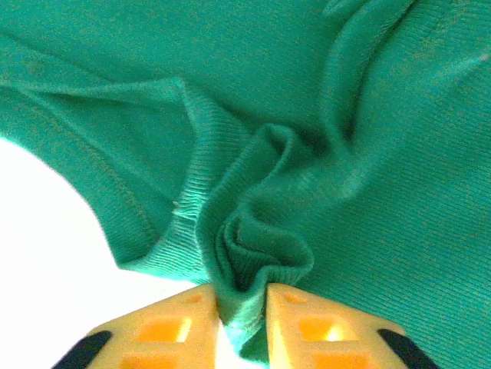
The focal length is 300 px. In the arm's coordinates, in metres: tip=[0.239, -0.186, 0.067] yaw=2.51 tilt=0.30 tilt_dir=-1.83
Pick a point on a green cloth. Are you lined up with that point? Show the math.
Green cloth: at (253, 254)
Where the gripper would land: (243, 299)
Gap right in the image ≈ 0.004 m
Gap up in the image ≈ 0.014 m
Image right, in the arm's axes = (cos(yaw), sin(yaw)) = (cos(2.51), sin(2.51)) = (-0.807, 0.590)
Image up, in the arm's axes = (-sin(yaw), cos(yaw)) = (-0.590, -0.807)
Move = gap right × image right + gap up × image up = 0.004 × (-0.807, 0.590) + 0.014 × (-0.590, -0.807) = (-0.011, -0.009) m
Target = tip + move = (0.239, -0.186) + (-0.011, -0.009) = (0.228, -0.195) m
Length of the move = √((-0.011)² + (-0.009)²) = 0.014 m
Lined up (within 0.02 m)? 0.014 < 0.02, so yes
